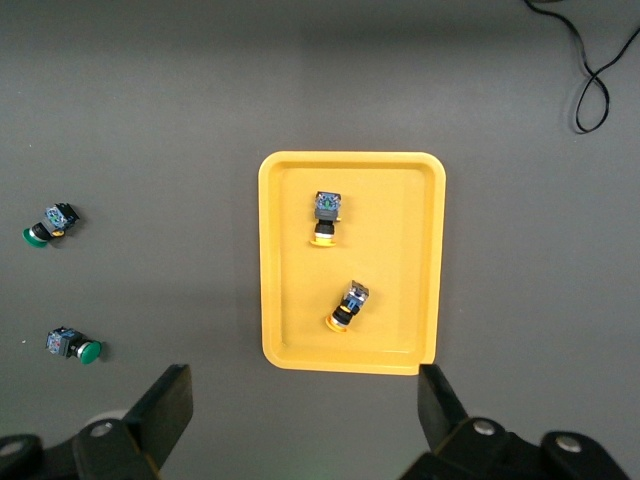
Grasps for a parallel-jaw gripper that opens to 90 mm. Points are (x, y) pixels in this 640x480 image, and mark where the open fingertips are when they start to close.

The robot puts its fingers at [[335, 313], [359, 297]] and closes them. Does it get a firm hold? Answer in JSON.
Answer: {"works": false, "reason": "too_narrow"}

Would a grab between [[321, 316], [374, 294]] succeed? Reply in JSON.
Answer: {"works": true}

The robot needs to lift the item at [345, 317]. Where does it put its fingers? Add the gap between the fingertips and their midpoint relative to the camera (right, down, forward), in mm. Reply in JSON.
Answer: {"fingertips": [[332, 297], [361, 313]], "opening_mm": 52, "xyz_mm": [38, 99, 600]}

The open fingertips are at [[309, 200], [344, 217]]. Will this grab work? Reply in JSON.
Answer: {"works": true}

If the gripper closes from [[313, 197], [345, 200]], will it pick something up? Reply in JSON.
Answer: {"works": true}

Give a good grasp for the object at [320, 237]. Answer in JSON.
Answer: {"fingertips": [[310, 216], [344, 219]]}

